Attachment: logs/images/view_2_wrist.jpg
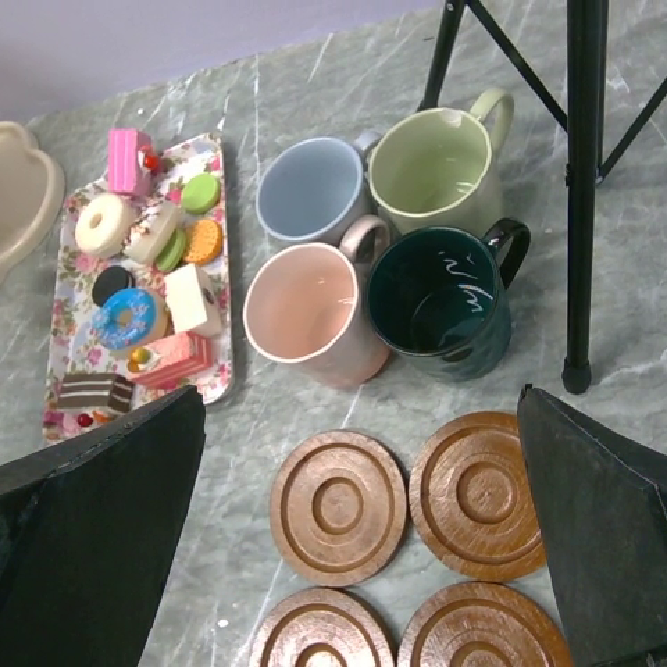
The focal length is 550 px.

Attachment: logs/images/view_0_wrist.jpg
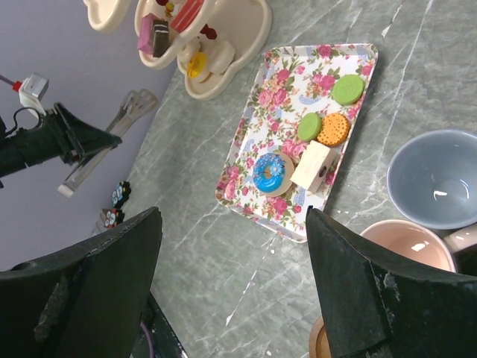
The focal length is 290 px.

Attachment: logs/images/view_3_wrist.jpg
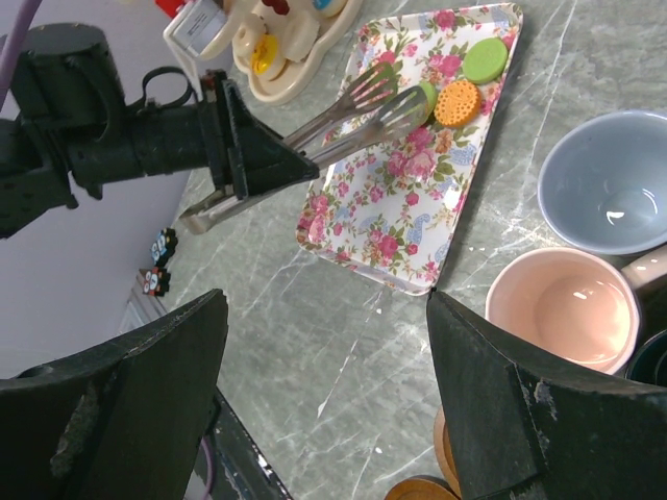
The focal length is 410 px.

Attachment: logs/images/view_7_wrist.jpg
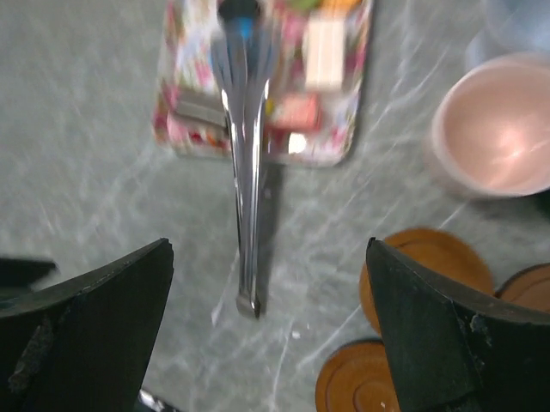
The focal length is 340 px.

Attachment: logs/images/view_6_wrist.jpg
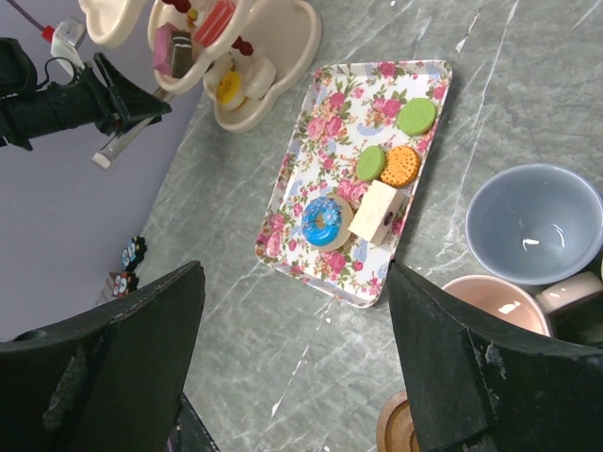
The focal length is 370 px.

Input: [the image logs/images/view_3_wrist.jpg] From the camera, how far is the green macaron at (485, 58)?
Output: Maybe 39.9 cm.
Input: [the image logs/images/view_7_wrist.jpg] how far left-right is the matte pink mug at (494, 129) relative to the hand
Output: I'd say 17.6 cm right.
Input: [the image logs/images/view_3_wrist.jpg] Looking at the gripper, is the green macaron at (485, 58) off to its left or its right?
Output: Right.
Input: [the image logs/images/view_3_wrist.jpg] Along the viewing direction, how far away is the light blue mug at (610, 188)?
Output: It's 28.6 cm away.
